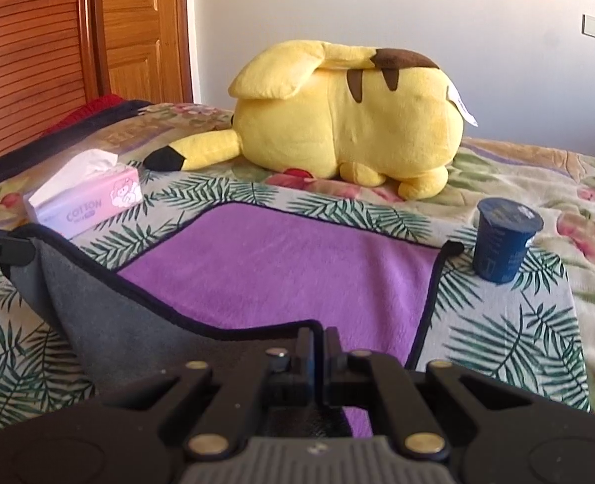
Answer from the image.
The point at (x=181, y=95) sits 175.1 centimetres from the camera.
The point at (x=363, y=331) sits 26.6 centimetres from the camera.
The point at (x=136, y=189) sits 45.5 centimetres from the camera.
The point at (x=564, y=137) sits 113.4 centimetres from the camera.
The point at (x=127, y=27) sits 130.4 centimetres from the camera.
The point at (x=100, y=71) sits 80.0 centimetres from the camera.
